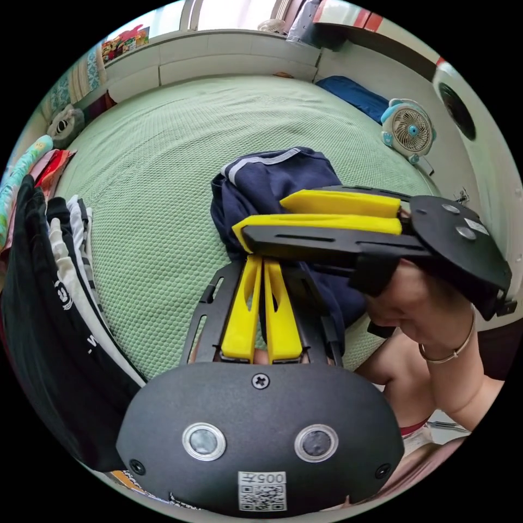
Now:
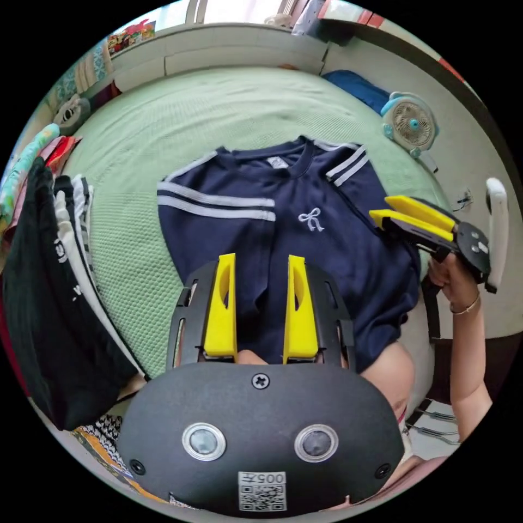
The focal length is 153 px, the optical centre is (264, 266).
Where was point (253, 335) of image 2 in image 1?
hidden
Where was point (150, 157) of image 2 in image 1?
[155, 175]
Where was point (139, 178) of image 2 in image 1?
[145, 201]
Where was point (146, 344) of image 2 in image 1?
hidden
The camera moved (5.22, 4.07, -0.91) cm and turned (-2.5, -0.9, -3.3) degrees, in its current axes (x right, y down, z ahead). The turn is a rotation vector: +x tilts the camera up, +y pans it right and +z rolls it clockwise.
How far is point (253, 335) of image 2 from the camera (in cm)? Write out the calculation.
In image 1: hidden, so can't triangulate
Depth ≈ 20.8 cm
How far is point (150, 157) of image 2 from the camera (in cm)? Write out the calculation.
In image 1: (155, 175)
Lens distortion: too large to triangulate
Depth ≈ 23.4 cm
